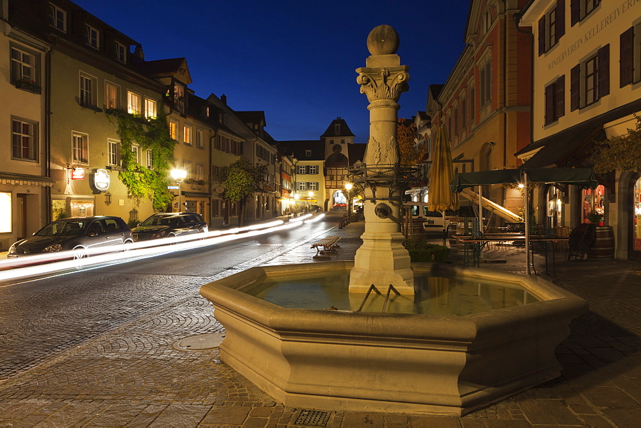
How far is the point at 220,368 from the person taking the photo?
191 inches

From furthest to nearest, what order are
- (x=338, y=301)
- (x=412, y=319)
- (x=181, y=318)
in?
(x=181, y=318) > (x=338, y=301) > (x=412, y=319)

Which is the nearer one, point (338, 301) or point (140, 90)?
point (338, 301)

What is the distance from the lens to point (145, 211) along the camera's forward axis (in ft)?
90.3

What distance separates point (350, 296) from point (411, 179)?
5.68ft

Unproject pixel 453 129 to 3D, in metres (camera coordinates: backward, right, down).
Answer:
(-36.94, 10.91, -6.92)

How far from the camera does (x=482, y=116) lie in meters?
26.3

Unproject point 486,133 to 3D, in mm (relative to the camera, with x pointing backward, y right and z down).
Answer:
(-25609, 9463, -4576)

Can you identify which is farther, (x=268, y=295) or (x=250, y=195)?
(x=250, y=195)

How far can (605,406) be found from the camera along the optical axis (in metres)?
3.82

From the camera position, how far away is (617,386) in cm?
425

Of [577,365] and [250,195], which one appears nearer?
[577,365]

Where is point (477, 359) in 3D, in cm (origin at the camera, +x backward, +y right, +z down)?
(-376, 131, 122)

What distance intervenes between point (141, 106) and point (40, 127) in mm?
8206

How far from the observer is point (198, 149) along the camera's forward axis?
117 ft

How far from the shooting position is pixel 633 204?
13555 millimetres

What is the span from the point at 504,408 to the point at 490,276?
10.3 feet

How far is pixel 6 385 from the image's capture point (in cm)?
447

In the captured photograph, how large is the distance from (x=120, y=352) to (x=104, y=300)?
142 inches

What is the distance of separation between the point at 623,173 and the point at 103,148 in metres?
23.2

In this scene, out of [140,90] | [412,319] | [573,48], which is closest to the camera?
[412,319]

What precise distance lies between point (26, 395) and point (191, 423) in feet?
5.96

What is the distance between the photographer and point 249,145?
1988 inches
